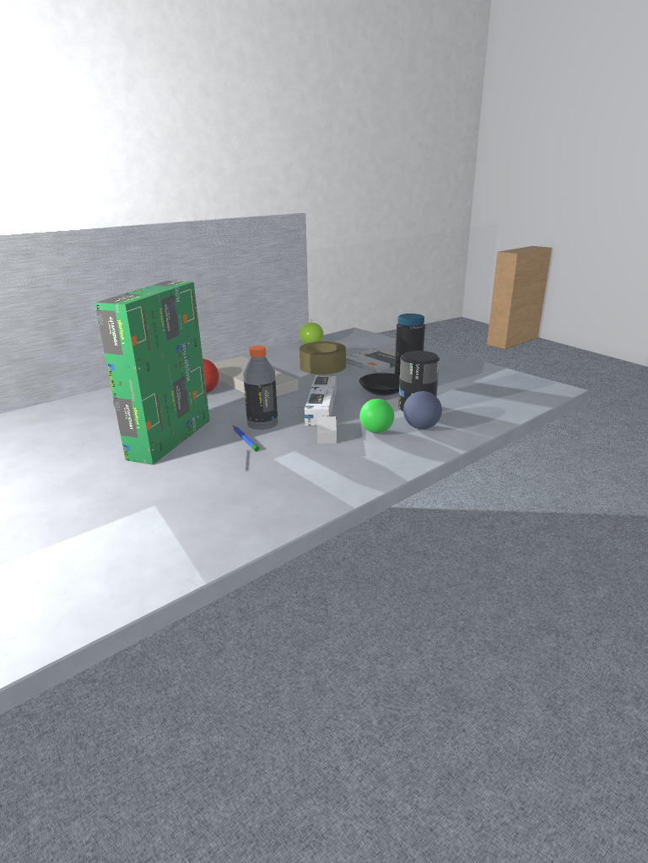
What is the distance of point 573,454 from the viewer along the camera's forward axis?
2536 millimetres

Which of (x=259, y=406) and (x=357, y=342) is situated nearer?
(x=259, y=406)

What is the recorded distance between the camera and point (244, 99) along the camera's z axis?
332.2 centimetres

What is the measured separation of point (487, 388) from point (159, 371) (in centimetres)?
68.9

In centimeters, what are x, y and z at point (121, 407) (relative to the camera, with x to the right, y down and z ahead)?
(-32.2, -3.8, 86.8)

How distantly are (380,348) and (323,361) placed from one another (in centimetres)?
22.3

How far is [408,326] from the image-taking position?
3.898ft

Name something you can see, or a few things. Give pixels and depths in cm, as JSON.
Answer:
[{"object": "can", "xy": [418, 374], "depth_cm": 102.4}, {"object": "book", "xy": [374, 358], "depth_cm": 135.4}]

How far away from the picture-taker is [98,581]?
642 mm

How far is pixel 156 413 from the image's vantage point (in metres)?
0.888

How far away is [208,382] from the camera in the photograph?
1.148 meters

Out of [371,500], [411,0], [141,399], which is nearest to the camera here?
[371,500]

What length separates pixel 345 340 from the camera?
1540 millimetres

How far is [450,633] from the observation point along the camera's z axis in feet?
5.148

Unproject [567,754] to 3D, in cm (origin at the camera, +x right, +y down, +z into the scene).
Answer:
(55.2, 73.4, 123.9)

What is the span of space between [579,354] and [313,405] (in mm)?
3453

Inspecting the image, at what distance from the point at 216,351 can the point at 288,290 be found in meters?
0.319

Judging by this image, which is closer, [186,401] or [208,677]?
[186,401]
